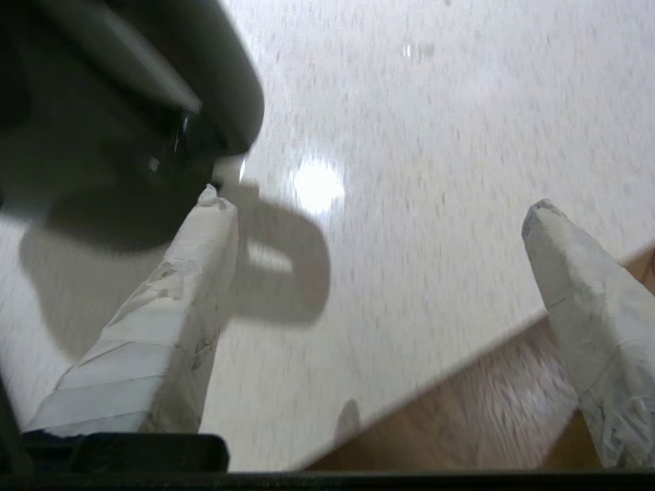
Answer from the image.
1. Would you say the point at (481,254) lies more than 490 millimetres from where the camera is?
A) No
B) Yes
A
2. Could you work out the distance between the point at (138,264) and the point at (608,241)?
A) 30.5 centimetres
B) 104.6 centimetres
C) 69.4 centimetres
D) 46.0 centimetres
A
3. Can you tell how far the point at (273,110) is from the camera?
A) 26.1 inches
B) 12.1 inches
B
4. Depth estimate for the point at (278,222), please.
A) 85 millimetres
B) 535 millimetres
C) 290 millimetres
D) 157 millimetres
C
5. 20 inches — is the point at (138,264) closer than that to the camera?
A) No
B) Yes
B
